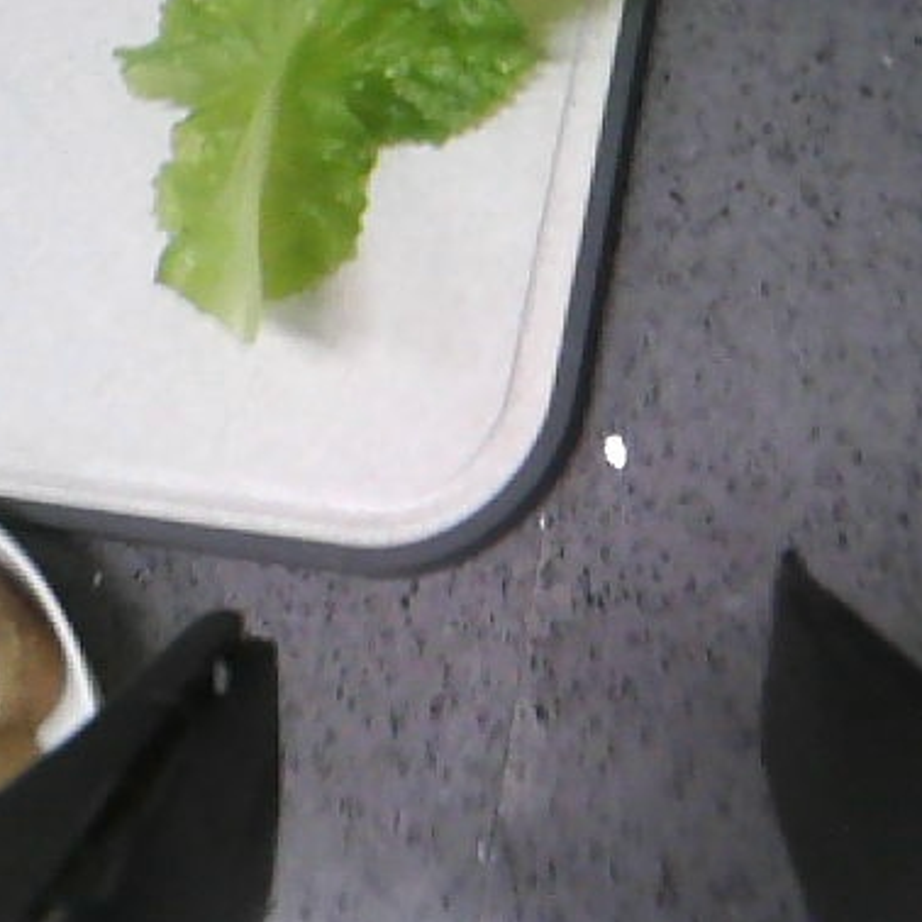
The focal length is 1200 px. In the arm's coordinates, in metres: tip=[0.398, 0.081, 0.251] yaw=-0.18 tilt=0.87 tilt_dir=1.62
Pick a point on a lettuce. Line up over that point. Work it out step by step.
Lettuce: at (342, 23)
Going straight down, the gripper lands at: (708, 831)
Error right in the picture ~ -0.068 m
Error up in the picture ~ 0.190 m
Picture right, in the arm's axes = (cos(yaw), sin(yaw)) = (cos(-0.18), sin(-0.18)) = (0.984, -0.179)
Picture up, in the arm's axes = (-sin(yaw), cos(yaw)) = (0.179, 0.984)
Move = error right * picture right + error up * picture up = -0.068 * (0.984, -0.179) + 0.190 * (0.179, 0.984) = (-0.033, 0.199) m
New position = tip + move = (0.398, 0.081) + (-0.033, 0.199) = (0.365, 0.280) m
Length of the move = sqrt((-0.033)**2 + 0.199**2) = 0.202 m
Lined up before moving (within 0.02 m)? 0.202 >= 0.02, so no
